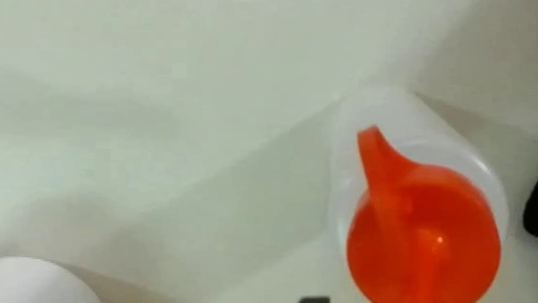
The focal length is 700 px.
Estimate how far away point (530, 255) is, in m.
0.381
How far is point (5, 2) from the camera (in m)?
0.322
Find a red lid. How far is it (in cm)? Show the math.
Location: (422, 236)
Edge pixels: (360, 288), (455, 172)
Size in the image = √((455 − 360)² + (288 − 172)²) = 150 px
True size ≈ 4.1 cm
Depth = focal length × true size / size in the image = 700 × 4.1 / 150 = 19.1 cm
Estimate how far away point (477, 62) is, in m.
0.345
